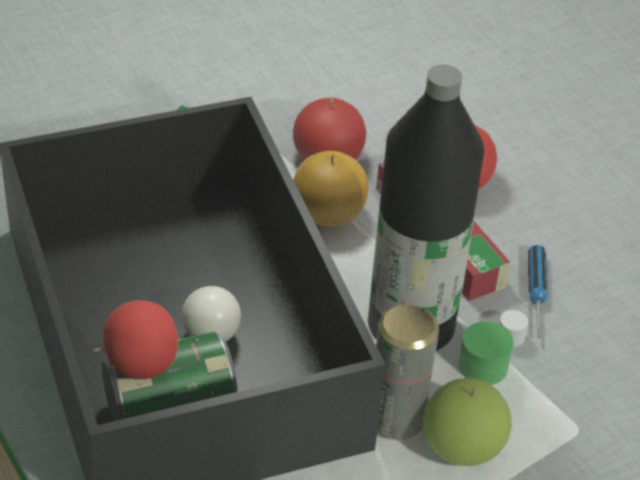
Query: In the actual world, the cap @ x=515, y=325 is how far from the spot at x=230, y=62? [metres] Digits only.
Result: 0.52
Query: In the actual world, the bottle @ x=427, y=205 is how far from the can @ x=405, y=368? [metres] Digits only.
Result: 0.14
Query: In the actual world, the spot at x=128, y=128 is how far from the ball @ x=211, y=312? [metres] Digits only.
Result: 0.22
